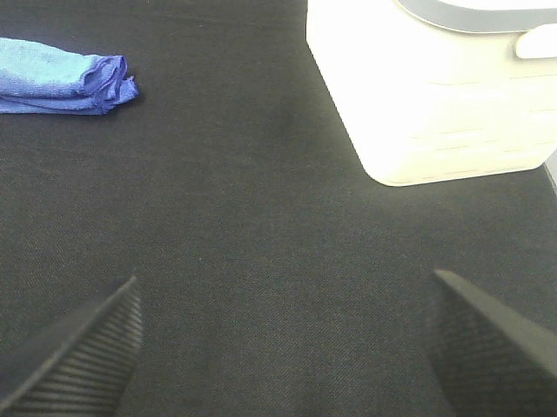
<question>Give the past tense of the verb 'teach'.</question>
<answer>taught</answer>
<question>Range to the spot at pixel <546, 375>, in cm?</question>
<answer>7.0</answer>
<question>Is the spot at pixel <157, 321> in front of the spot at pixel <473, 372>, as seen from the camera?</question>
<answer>nope</answer>
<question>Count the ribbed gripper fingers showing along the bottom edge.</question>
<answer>There are two ribbed gripper fingers.</answer>
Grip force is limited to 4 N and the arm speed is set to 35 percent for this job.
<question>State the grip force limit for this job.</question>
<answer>4 N</answer>
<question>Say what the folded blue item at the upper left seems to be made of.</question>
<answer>soft fabric</answer>
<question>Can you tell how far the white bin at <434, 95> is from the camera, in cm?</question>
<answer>33.5</answer>
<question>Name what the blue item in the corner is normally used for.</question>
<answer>wiping or drying things</answer>
